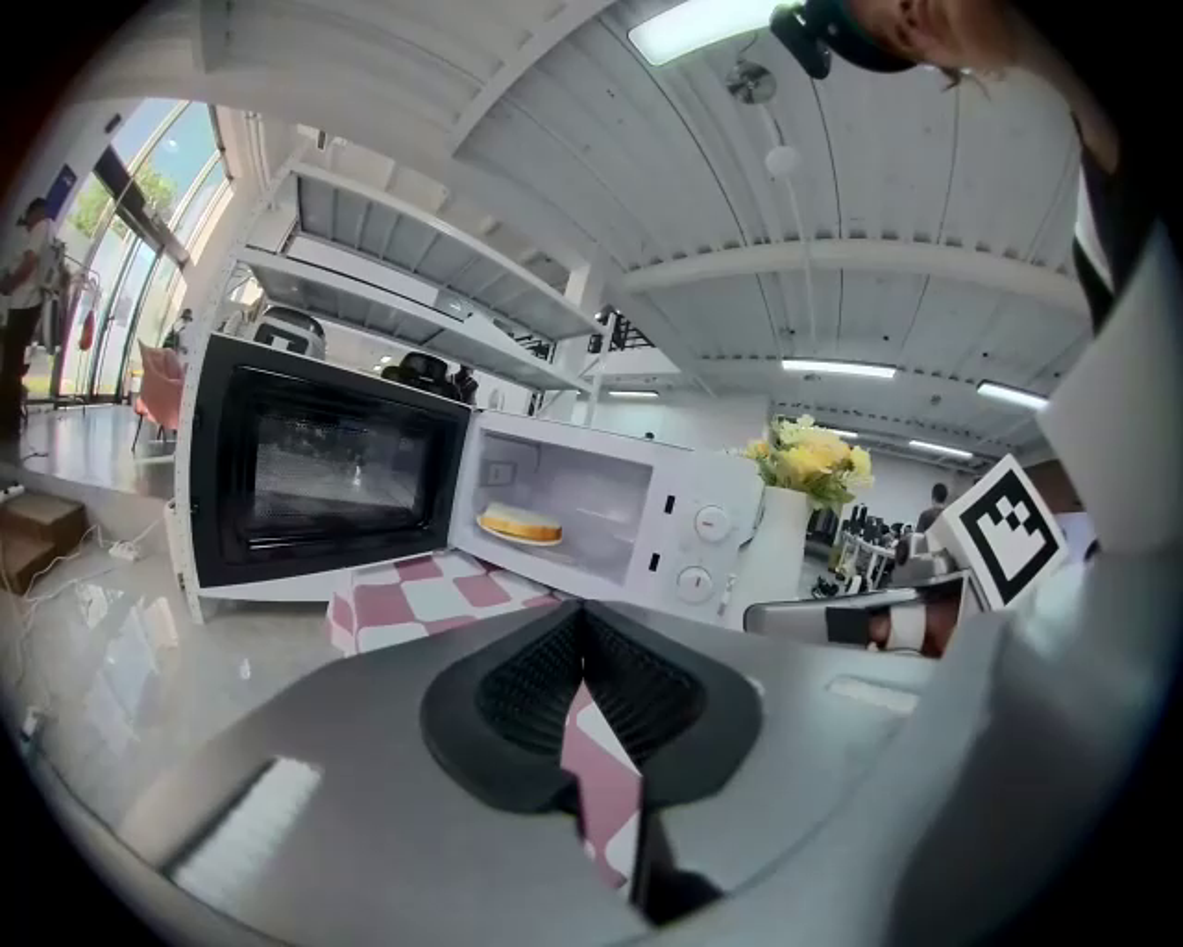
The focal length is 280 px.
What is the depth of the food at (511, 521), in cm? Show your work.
Physical size ≈ 12.9 cm
Edges: (482, 514), (561, 535)
Apparent size = sqrt((561 - 482)^2 + (535 - 514)^2) = 82 px
Depth = focal length * physical size / apparent size = 280 * 12.9 / 82 = 44.0 cm
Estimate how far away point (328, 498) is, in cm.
25.1
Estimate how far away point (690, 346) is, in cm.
363.5
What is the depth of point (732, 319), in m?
2.68
